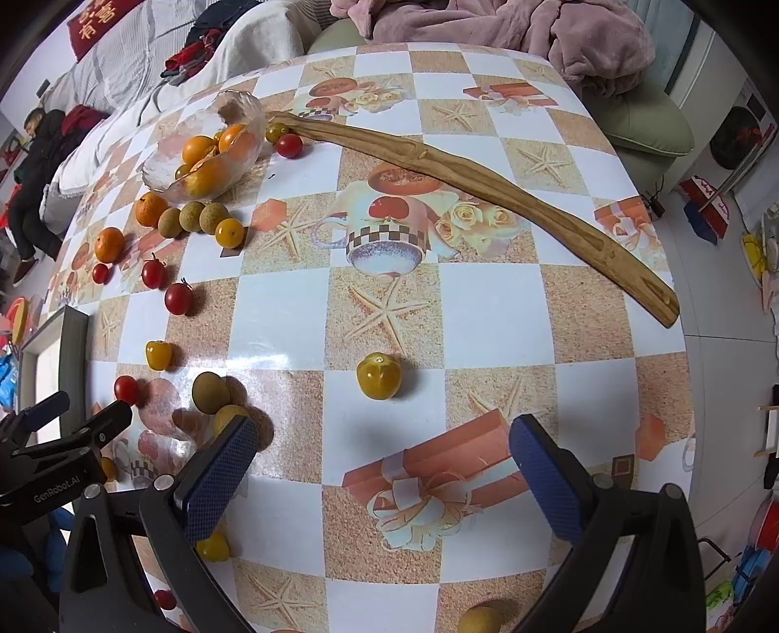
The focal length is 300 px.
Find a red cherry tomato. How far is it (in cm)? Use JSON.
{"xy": [290, 143], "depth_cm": 20.1}
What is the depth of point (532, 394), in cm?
14.8
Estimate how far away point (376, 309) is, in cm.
17.0
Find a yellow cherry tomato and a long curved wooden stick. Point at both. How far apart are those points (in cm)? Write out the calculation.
Yellow cherry tomato: pixel (380, 372), depth ≈ 14.2 cm
Long curved wooden stick: pixel (590, 245), depth ≈ 15.6 cm
Difference across the image ≈ 15.8 cm
Depth difference = 15.6 - 14.2 = 1.4 cm
Straight-line distance = √(difference across the image² + depth difference²) = √(15.8² + 1.4²) = 15.9 cm
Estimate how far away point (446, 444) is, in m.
0.146
